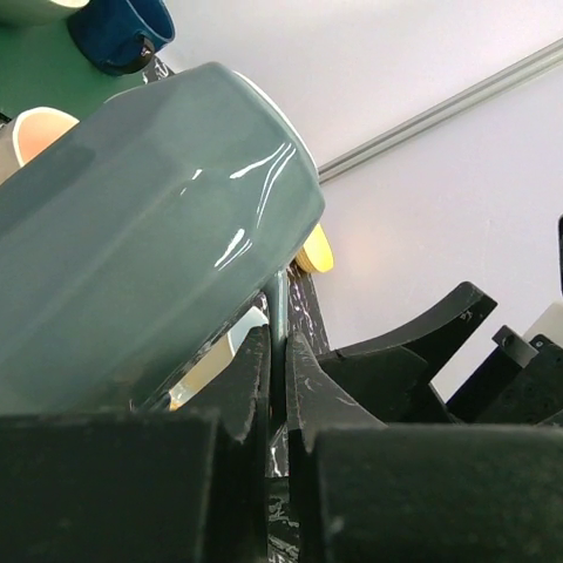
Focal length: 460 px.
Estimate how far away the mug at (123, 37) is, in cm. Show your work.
Physical size ≈ 11.0 cm
Edge pixels: (73, 37), (173, 37)
Apparent size = 173 − 73 = 100 px
Depth = focal length × physical size ÷ apparent size = 460 × 11.0 ÷ 100 = 50.6 cm
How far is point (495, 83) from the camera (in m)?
0.861
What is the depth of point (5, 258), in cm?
11.3
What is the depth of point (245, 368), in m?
0.107
